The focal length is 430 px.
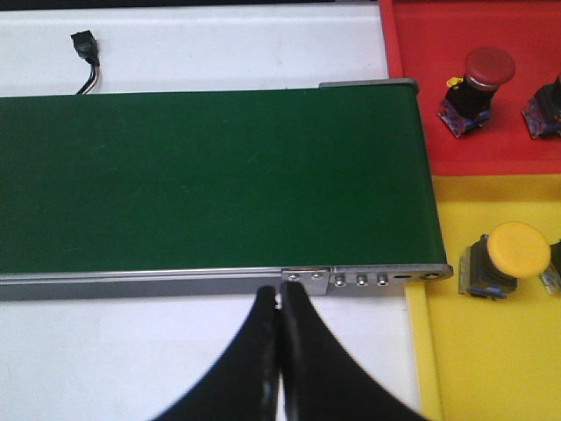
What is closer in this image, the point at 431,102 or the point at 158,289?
the point at 158,289

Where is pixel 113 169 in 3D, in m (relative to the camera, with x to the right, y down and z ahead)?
(-0.123, -0.023, 0.324)

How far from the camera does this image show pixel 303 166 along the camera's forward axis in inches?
12.61

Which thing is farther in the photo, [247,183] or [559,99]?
[559,99]

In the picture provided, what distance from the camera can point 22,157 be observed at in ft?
1.082

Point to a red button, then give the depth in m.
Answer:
(478, 83), 0.344 m

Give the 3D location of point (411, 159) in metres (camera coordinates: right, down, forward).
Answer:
(0.099, -0.030, 0.320)

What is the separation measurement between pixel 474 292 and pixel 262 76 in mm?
282

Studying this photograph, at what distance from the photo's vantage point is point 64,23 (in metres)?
0.487

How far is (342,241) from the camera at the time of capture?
0.965 ft

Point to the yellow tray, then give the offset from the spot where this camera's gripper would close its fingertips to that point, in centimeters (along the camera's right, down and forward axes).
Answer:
(491,352), offset (15.5, 8.0, 20.6)

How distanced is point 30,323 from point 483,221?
0.380 metres

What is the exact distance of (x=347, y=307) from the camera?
1.126 feet

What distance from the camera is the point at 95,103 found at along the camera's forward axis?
34.9 centimetres

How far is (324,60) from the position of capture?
451mm

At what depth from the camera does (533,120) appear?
393 millimetres

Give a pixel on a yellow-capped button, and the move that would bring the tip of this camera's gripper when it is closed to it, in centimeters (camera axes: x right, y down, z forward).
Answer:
(508, 258), offset (14.3, 0.5, 15.9)

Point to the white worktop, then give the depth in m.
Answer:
[106,360], 0.332 m

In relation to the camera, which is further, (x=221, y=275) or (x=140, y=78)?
(x=140, y=78)

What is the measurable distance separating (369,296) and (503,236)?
112mm

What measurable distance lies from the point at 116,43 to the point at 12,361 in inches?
12.83
